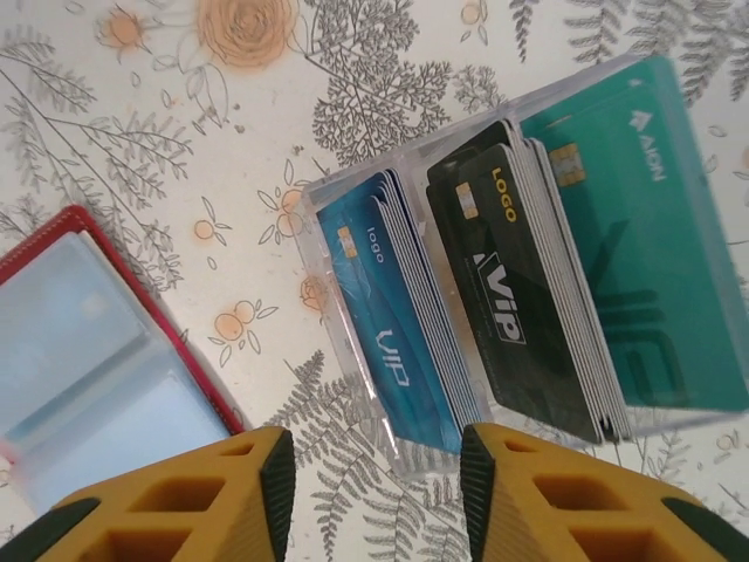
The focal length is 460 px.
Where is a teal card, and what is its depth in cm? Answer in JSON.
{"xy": [620, 143], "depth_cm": 11.9}
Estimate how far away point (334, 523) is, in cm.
20.5
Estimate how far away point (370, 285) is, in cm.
15.7
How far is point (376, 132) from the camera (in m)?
0.189
